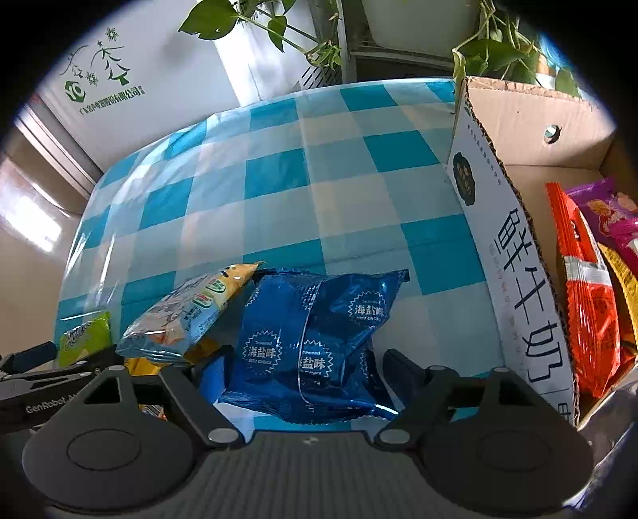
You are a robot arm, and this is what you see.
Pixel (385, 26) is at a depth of 38cm.
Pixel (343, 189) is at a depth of 22cm.
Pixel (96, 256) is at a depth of 24cm.
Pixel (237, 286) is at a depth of 13cm.
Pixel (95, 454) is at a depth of 4cm.
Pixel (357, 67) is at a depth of 48cm.
